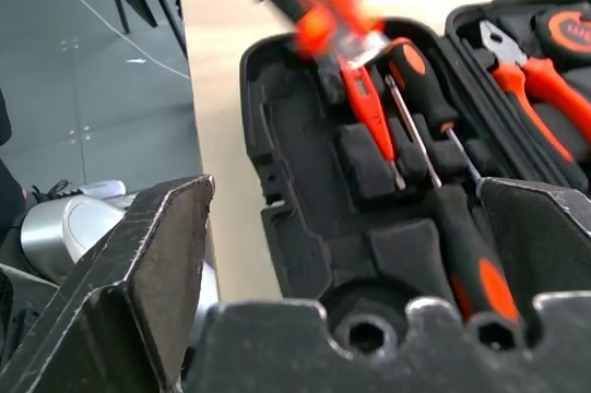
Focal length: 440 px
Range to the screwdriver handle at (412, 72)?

11.2 inches

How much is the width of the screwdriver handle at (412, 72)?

0.9 inches

